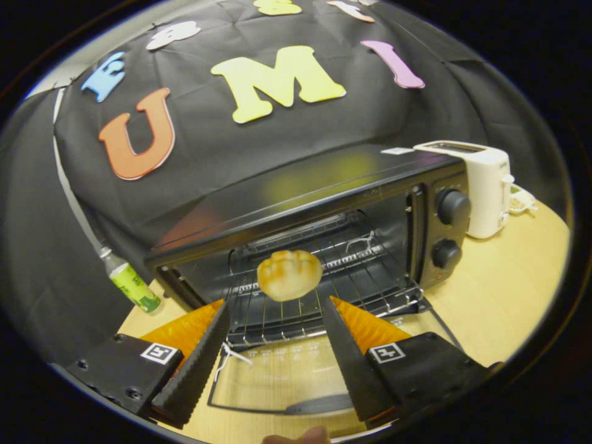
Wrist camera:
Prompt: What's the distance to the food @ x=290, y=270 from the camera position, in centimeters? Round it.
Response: 21 centimeters

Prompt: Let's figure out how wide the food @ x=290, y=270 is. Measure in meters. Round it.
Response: 0.07 meters

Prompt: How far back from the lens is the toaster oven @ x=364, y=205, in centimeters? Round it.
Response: 13 centimeters

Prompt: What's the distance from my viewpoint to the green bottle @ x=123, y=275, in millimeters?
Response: 319 millimeters

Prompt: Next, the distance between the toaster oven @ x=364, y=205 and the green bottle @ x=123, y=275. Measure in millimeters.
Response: 445 millimeters

